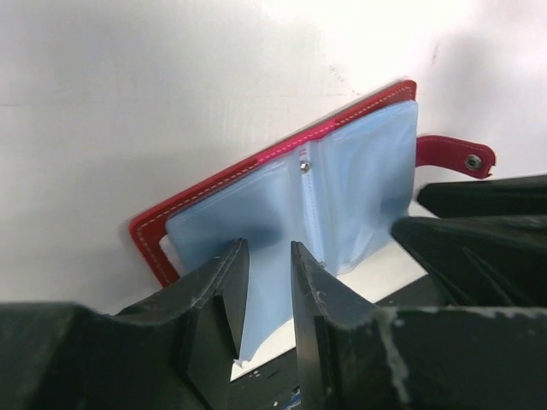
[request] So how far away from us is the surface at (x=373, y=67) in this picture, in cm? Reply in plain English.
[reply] Measured from the camera, the surface at (x=373, y=67) is 16.1 centimeters away.
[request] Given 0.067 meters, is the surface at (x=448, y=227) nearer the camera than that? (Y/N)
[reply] N.
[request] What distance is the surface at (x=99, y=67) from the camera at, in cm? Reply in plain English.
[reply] The surface at (x=99, y=67) has a depth from the camera of 9.5 centimeters.
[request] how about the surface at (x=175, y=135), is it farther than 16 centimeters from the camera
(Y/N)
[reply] N.
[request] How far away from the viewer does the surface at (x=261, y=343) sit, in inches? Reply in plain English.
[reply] The estimated depth of the surface at (x=261, y=343) from the camera is 7.6 inches.
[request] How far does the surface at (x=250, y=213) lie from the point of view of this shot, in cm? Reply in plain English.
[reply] The range from the camera to the surface at (x=250, y=213) is 14.7 centimeters.
